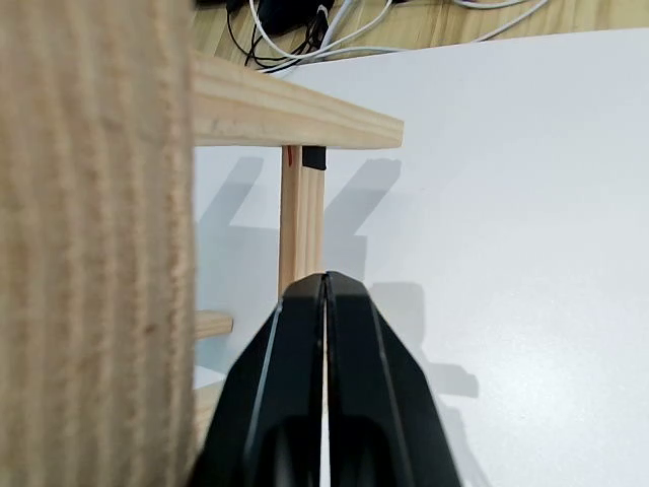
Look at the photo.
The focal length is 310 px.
Which is further off, the crossbar seen at x=295, y=116 or the surface at x=338, y=32?
The surface at x=338, y=32

How far apart, point to point, are the surface at x=565, y=227 and the crossbar seen at x=295, y=116?
22.7 cm

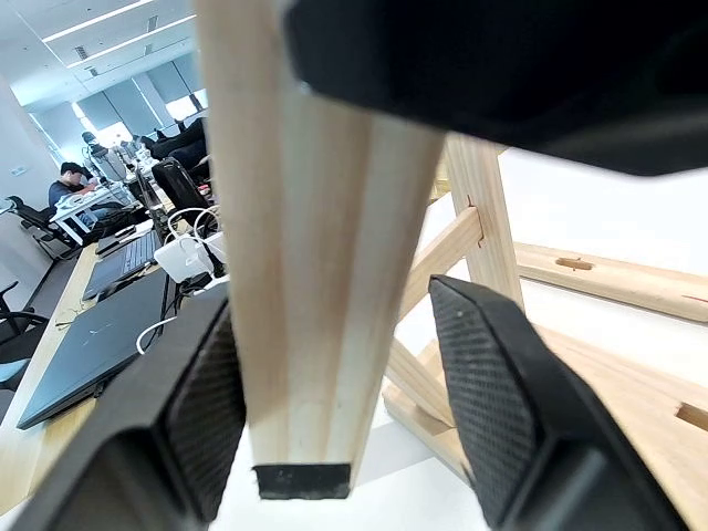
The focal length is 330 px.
Which is further off, the surface at x=343, y=332 or the crossbar seen at x=437, y=260?
The crossbar seen at x=437, y=260

How far apart, point to point, are the surface at x=271, y=335 and the crossbar seen at x=437, y=260?
18.3 cm

